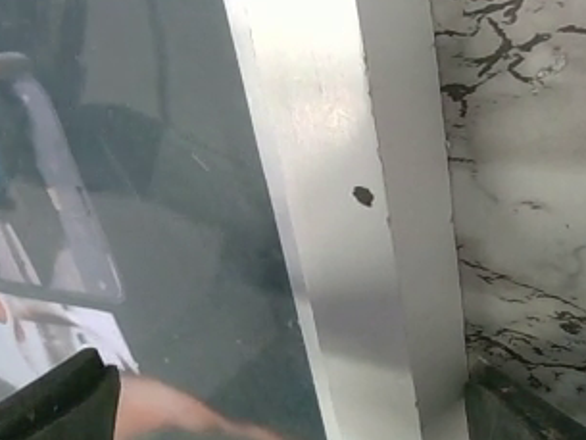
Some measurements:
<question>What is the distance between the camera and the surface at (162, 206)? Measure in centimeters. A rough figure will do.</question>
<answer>18 cm</answer>
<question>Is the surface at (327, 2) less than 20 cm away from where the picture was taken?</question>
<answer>yes</answer>
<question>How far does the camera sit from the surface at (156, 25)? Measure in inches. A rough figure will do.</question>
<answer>6 in</answer>
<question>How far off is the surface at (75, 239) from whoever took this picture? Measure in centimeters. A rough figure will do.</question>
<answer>21 cm</answer>
